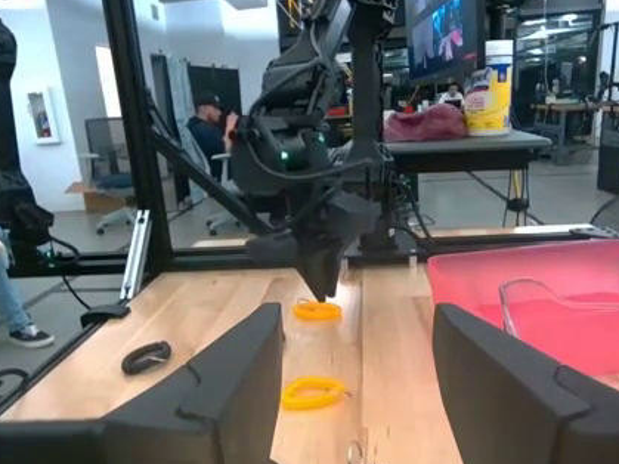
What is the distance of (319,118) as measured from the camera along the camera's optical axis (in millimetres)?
515

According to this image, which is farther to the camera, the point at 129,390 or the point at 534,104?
the point at 534,104

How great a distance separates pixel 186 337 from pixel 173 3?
17.159 ft

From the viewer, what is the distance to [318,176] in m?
0.504

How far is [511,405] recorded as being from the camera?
0.234 feet

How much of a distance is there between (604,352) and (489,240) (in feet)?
1.266

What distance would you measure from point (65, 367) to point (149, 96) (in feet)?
1.397

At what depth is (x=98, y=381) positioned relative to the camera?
18.98 inches

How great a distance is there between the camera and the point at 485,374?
7.9 cm

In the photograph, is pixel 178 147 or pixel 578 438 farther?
pixel 178 147

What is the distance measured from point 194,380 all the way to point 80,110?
539.4 cm

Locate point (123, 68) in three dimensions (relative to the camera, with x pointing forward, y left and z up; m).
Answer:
(0.717, 0.276, 0.243)

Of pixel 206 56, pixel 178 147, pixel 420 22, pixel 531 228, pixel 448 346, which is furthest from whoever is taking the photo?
pixel 206 56

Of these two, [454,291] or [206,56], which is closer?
[454,291]

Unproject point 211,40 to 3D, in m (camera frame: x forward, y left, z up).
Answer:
(5.090, 1.026, 2.019)

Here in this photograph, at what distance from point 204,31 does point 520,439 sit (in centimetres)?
555.2

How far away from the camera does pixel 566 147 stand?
197.11 inches

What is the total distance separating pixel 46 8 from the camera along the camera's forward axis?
176.59 inches

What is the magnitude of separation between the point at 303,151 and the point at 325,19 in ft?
0.598

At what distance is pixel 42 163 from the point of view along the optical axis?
472.8 centimetres

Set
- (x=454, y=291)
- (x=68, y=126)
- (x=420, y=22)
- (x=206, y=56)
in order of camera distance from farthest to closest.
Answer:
(x=206, y=56) → (x=68, y=126) → (x=420, y=22) → (x=454, y=291)

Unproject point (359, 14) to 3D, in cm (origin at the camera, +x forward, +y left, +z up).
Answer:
(65.7, -6.9, 29.8)

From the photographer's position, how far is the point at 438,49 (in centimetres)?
118.3
